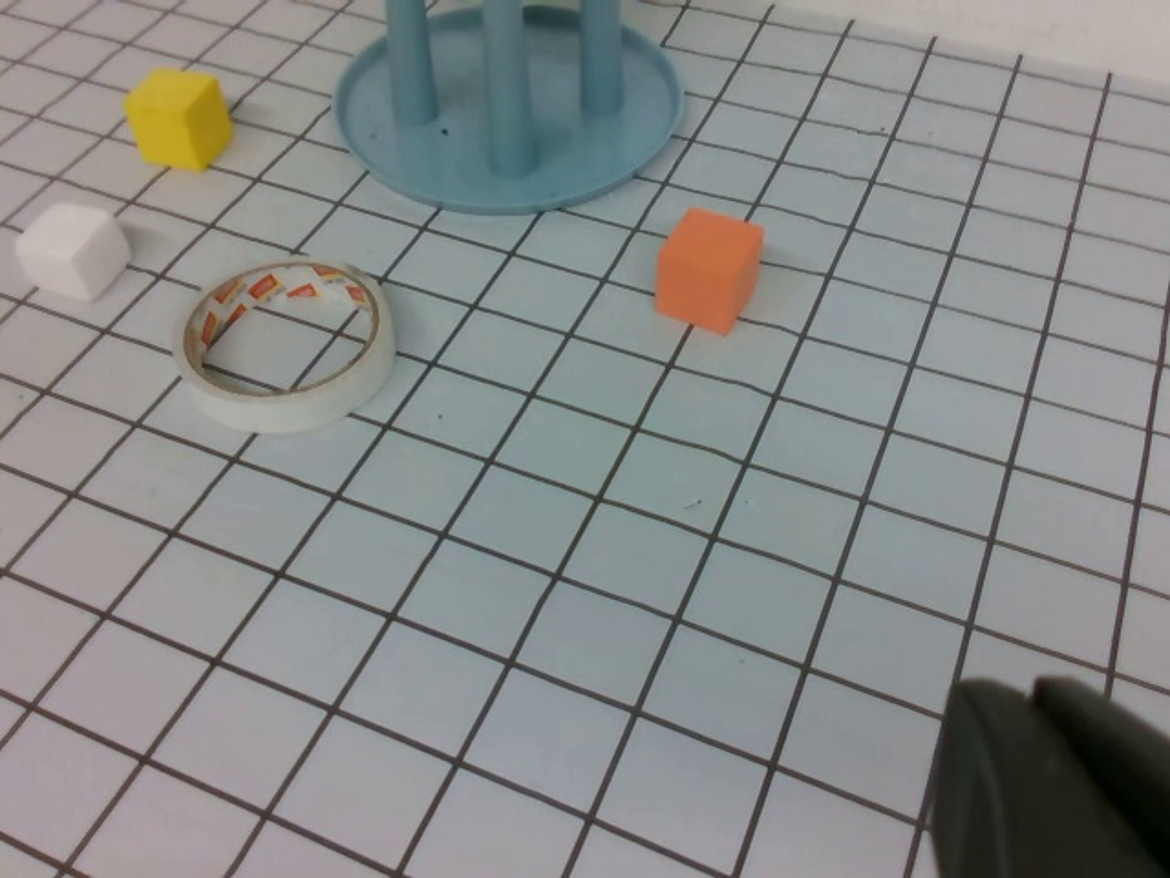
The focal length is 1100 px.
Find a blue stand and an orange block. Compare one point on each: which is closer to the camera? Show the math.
Blue stand: pixel (501, 108), depth ≈ 54.0 cm
Orange block: pixel (708, 260), depth ≈ 47.4 cm
Depths: 47.4 < 54.0
Closer: orange block
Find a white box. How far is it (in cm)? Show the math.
Pixel: (75, 247)
Edges: (40, 286), (109, 213)
Apparent size = √((109 − 40)² + (286 − 213)²) = 100 px
Actual size ≈ 4.6 cm
Distance = focal length × actual size / apparent size = 1100 × 4.6 / 100 = 50.6 cm
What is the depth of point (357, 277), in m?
0.499
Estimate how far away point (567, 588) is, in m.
0.410
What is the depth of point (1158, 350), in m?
0.485
